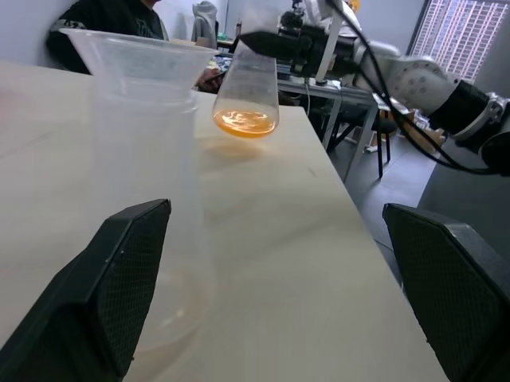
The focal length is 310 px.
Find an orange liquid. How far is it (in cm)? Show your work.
Location: (241, 123)
Endpoints: (214, 120), (274, 127)
Apparent size = sqrt((274 - 214)**2 + (127 - 120)**2) = 60 px
Physical size ~ 8.5 cm
Depth = focal length * physical size / apparent size = 310 * 8.5 / 60 = 43.9 cm
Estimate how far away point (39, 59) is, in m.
0.822
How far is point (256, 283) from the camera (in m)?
0.218
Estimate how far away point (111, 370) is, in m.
0.065
